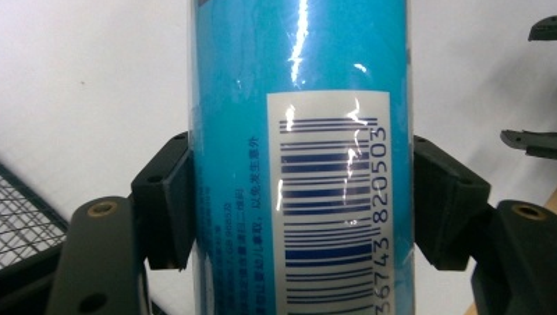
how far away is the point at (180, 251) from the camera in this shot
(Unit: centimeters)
8.1 centimeters
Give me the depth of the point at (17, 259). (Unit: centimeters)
22.5 centimeters
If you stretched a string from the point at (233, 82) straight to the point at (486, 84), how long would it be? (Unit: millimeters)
291 millimeters
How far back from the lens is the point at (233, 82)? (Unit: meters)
0.071 meters
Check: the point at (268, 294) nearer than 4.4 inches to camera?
yes
